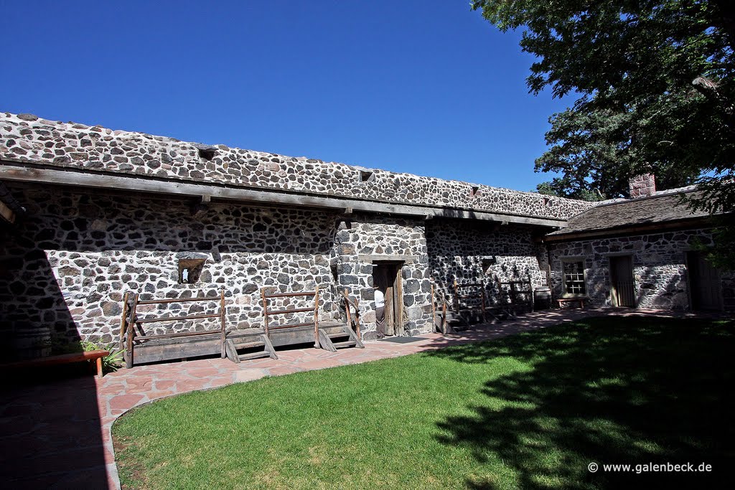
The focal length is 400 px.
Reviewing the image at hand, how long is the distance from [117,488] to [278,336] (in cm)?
513

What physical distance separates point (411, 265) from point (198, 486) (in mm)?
7868

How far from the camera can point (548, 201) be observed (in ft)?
49.5

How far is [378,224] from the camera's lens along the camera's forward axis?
392 inches

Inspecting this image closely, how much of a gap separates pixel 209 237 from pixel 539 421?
6.96m

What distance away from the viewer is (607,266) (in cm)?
1382

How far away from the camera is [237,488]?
289cm

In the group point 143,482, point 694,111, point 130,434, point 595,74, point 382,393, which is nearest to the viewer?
point 143,482

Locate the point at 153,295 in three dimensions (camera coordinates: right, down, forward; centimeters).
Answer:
(-410, 96, 773)

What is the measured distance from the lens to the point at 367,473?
306 cm

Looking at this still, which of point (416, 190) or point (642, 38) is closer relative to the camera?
point (642, 38)

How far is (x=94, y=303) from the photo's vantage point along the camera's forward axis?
23.7 ft

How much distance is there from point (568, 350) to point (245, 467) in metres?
5.70

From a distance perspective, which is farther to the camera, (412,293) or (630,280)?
(630,280)

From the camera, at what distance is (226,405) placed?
4676 millimetres

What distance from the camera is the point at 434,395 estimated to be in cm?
483

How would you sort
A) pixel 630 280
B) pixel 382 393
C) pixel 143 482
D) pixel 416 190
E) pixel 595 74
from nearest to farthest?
pixel 143 482, pixel 382 393, pixel 595 74, pixel 416 190, pixel 630 280

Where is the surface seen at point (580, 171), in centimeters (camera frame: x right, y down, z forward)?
(1363, -469, 2591)

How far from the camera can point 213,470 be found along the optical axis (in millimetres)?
3148

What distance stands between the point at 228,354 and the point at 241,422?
3.47 m

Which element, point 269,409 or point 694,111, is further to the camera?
point 694,111

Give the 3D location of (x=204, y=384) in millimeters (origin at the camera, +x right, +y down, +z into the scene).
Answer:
(-2295, 1967, 5684)

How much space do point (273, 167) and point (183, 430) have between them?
19.7ft
